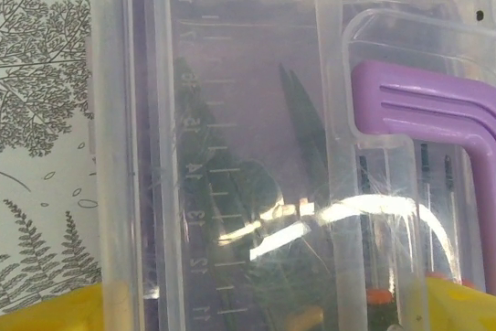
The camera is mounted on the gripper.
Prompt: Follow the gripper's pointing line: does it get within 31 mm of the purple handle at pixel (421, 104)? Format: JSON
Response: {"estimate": false}

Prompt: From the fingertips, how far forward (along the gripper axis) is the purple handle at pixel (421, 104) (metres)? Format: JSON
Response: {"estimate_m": 0.04}

